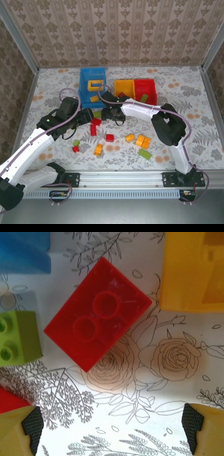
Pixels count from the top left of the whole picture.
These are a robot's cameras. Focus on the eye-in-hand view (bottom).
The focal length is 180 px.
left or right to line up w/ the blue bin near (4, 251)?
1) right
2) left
2
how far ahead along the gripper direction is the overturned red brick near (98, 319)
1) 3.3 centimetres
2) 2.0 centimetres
2
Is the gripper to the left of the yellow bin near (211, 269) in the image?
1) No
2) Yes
2
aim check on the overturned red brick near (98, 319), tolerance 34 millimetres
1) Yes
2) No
2
